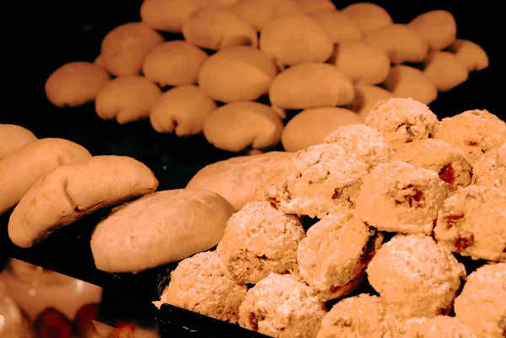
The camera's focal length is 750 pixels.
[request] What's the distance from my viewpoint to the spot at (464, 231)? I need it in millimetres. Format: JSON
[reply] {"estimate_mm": 409}
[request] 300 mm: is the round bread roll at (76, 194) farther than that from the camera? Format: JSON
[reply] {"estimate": true}
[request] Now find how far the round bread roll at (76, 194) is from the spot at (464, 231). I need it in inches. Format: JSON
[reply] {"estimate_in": 11.1}
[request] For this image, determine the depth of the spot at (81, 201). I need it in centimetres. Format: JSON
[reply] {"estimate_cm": 55.1}
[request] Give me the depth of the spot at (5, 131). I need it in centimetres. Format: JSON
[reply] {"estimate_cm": 68.3}
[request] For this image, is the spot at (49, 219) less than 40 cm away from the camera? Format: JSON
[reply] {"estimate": false}
